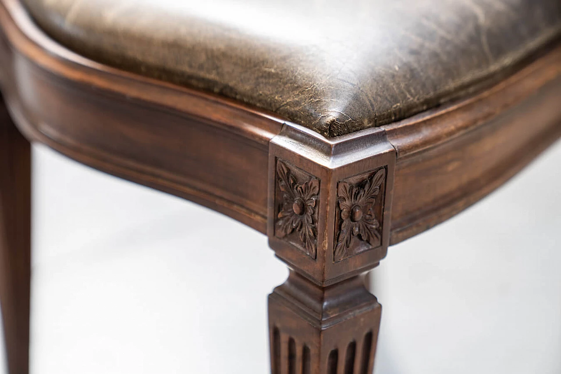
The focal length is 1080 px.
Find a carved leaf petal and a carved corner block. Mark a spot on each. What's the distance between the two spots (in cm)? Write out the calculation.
Carved leaf petal: at (343, 240), depth ~ 53.9 cm
Carved corner block: at (330, 202), depth ~ 52.2 cm
Gap in the image plane ~ 2.1 cm
Depth gap = 53.9 - 52.2 = 1.7 cm
Straight-line distance = sqrt(gap in the image plane**2 + depth gap**2) = sqrt(2.1**2 + 1.7**2) = 2.7 cm
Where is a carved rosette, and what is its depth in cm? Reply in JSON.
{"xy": [296, 207], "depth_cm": 54.2}
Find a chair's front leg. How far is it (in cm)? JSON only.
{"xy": [322, 327], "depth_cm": 55.1}
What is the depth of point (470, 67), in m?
0.604
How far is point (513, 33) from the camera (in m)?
0.642
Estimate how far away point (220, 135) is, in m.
0.595
